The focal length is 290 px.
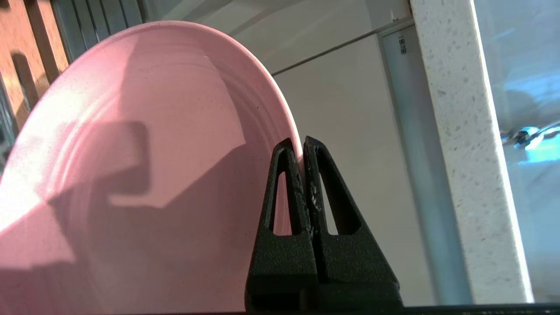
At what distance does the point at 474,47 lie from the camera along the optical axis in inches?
8.87

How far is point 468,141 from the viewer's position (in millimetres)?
237

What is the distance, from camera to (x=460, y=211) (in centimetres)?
24.8

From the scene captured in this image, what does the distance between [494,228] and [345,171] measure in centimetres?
14.5

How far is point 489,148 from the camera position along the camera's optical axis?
0.753ft

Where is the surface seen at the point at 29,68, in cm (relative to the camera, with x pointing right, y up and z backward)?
(-19.9, 7.4, -22.5)

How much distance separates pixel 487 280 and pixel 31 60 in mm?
420

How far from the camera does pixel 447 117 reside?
0.800 ft

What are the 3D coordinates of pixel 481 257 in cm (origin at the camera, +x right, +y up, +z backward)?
(17.4, -8.3, -24.3)

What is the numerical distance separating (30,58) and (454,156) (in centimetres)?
35.9

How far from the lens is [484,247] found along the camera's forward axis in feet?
0.79

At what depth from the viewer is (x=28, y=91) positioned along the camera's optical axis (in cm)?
22.3

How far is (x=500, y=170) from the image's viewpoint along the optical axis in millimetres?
227

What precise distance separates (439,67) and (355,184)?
14.3cm

